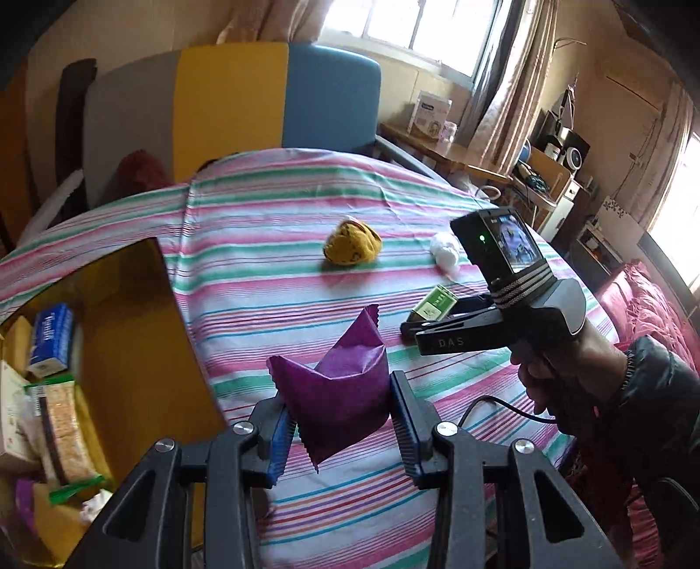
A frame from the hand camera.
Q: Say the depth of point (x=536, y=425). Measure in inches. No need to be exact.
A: ~9 inches.
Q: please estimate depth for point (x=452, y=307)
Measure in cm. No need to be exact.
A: ~30 centimeters.
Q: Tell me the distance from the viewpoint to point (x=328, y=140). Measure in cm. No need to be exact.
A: ~85 centimeters.
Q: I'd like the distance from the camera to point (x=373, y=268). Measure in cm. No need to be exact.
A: ~35 centimeters.
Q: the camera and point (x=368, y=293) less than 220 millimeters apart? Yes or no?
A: No.
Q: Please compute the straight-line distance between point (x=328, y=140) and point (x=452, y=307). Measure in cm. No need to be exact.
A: ~84 centimeters.
